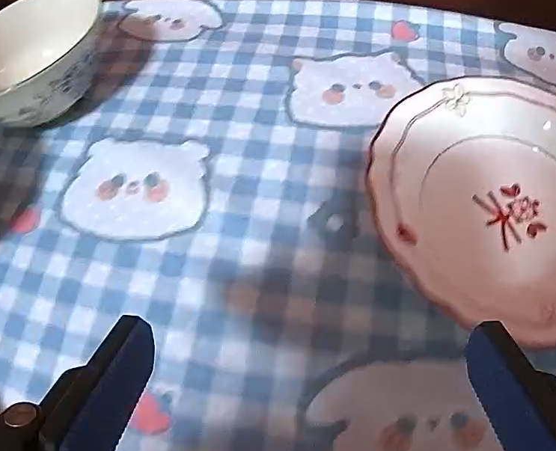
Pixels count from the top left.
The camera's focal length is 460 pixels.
1. Camera distance of point (243, 30)? Roughly is fine.
~0.36 metres
2. Looking at this photo, what's the depth of point (388, 324)? Roughly is fine.
~0.23 metres
3. how far away is point (224, 250) from the camera in this shot
Roughly is fine.
~0.25 metres
